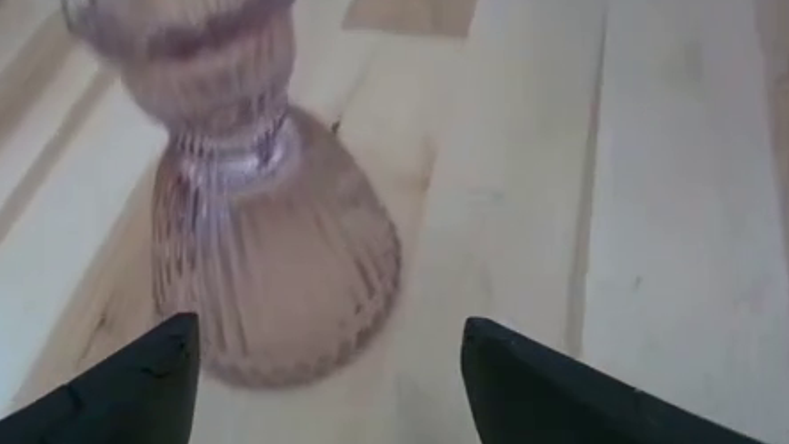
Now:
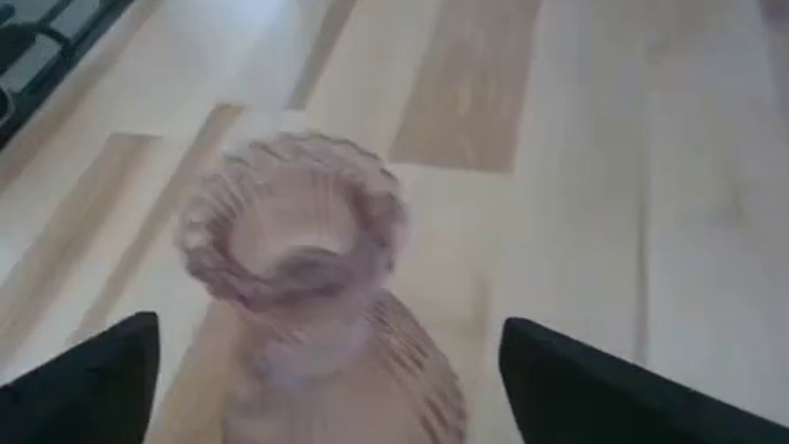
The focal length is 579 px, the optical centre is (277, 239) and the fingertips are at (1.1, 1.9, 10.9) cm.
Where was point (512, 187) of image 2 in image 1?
[467, 55]
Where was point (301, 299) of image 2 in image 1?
[189, 55]
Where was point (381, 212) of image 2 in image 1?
out of view
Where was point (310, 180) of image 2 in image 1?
out of view
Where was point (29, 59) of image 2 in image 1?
out of view
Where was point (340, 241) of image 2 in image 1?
[239, 2]
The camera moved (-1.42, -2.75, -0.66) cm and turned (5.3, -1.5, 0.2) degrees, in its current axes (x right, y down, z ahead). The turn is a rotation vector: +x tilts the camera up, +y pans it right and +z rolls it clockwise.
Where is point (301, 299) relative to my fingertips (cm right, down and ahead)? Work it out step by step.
In image 1: (189, 55)
Lens distortion: small
Corrected for the turn = (189, 55) rotated by (-5.3, 1.5, -0.2) degrees = (206, 113)
Disparity in y = 113 − 299 = -186 px
Pixels from centre = 113 − 239 = -126 px
Depth = (focal length × move down − pixels from centre × move ahead) / disparity = (579 × (-2.75) − (-126) × (-0.66)) / (-186) = (-1592.25 − 83.16) / (-186) = -1675.41 / (-186) = 9.0 cm
Right of the camera = (x − centre x) × depth / focal length = (301 − 277) × 9.0 / 579 = 0.4 cm
Down from the camera = (y − centre y) × depth / focal length = (299 − 239) × 9.0 / 579 = 0.9 cm
Offset = (right, down, depth) − fingertips = (0.4, 0.9, 9.0) − (1.1, 1.9, 10.9) = (-0.7, -1.0, -1.9) cm
Between the fingers? maybe
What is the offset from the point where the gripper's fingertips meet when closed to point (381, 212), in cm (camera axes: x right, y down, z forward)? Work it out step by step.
In image 1: out of view, so can't triangulate
Estimated depth ≈ 9.6 cm
Right of the camera = (x − centre x) × depth / focal length = (381 − 277) × 9.6 / 579 = 1.7 cm
Down from the camera = (y − centre y) × depth / focal length = (212 − 239) × 9.6 / 579 = -0.4 cm
Offset = (right, down, depth) − fingertips = (1.7, -0.4, 9.6) − (1.1, 1.9, 10.9) = (0.6, -2.3, -1.3) cm
Between the fingers? no
